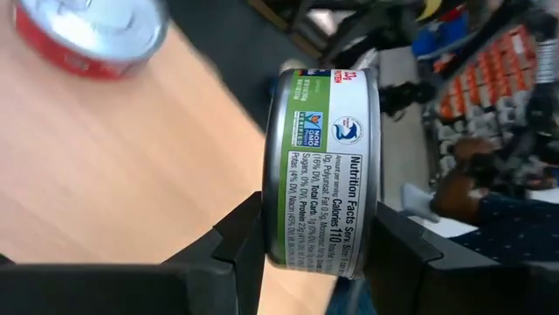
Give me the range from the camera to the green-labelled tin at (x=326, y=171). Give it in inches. 3.2 inches
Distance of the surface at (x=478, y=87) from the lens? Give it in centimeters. 357.8 centimeters
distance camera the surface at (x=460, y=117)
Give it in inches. 149.0 inches
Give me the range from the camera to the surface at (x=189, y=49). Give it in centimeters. 25.5 centimeters
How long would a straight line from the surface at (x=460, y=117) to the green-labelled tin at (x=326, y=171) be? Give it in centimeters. 445.1 centimeters
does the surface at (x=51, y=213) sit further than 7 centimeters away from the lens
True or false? true
